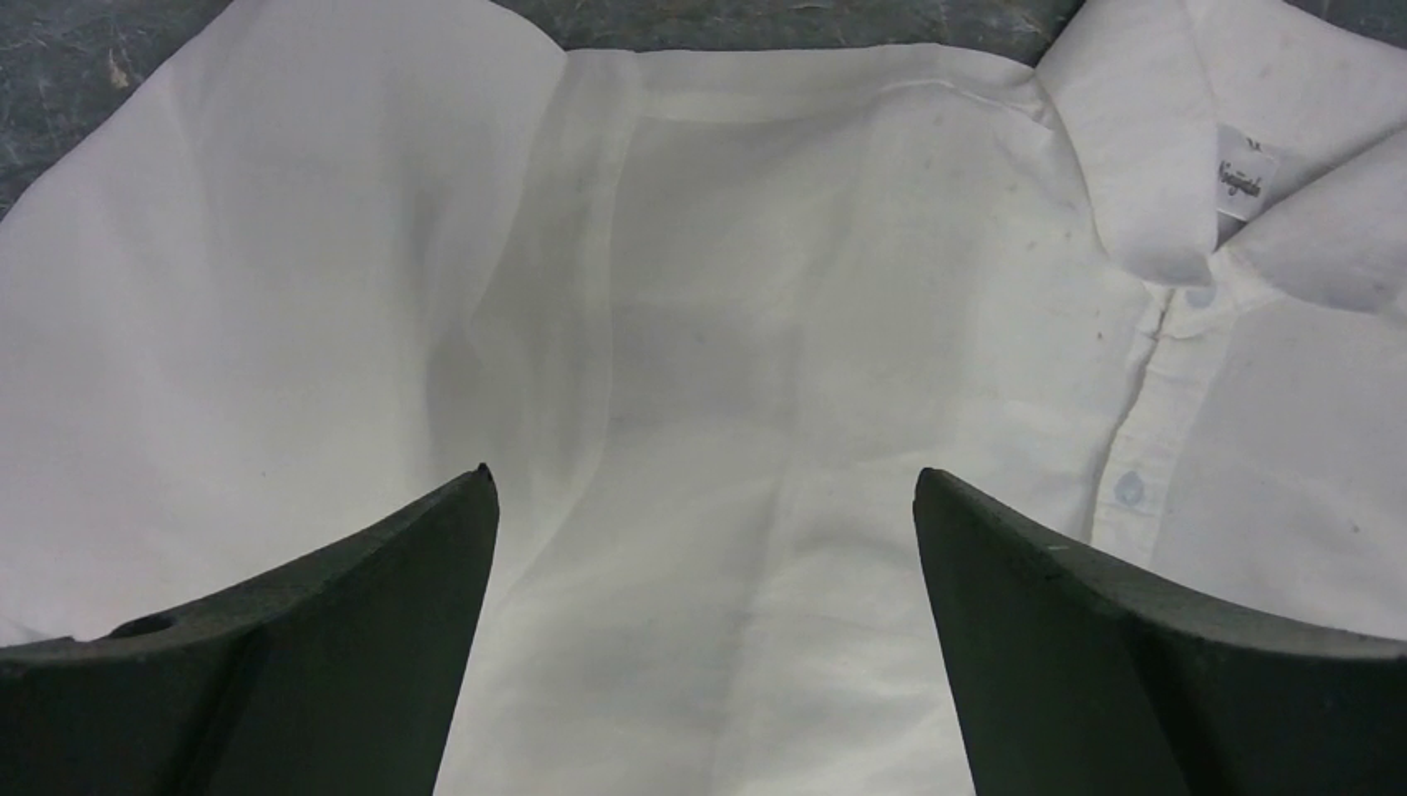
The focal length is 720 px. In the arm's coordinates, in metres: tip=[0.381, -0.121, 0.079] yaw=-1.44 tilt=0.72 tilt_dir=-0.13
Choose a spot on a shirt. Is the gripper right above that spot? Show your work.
Shirt: at (715, 286)
Where the gripper would land: (659, 421)
Gap right in the picture ≈ 0.017 m
Gap up in the picture ≈ 0.040 m
Picture right, in the arm's axes = (cos(yaw), sin(yaw)) = (cos(-1.44), sin(-1.44)) = (0.130, -0.991)
Picture up, in the arm's axes = (-sin(yaw), cos(yaw)) = (0.991, 0.130)
Move = gap right * picture right + gap up * picture up = 0.017 * (0.130, -0.991) + 0.040 * (0.991, 0.130) = (0.042, -0.012) m
New position = tip + move = (0.381, -0.121) + (0.042, -0.012) = (0.423, -0.133) m
Distance to move = sqrt(0.042^2 + (-0.012)^2) = 0.044 m
Lined up (within 0.02 m)? 0.044 >= 0.02, so no
